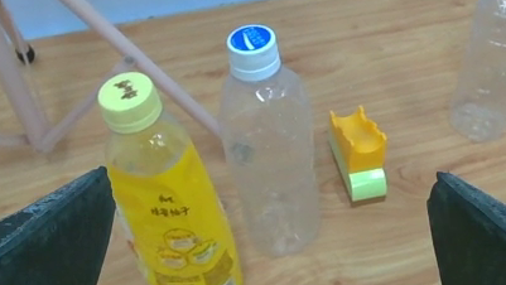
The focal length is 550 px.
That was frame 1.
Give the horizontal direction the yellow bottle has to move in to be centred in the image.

right

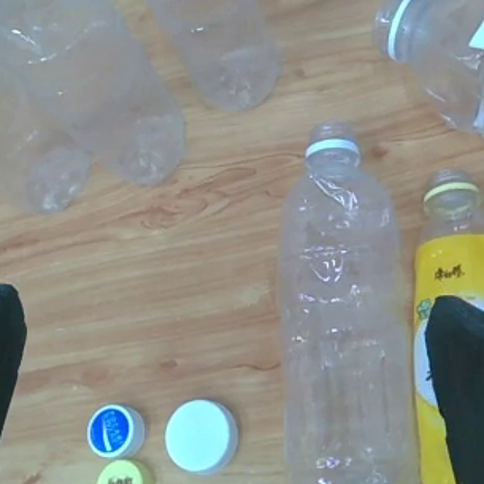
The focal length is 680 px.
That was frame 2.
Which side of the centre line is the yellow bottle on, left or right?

right

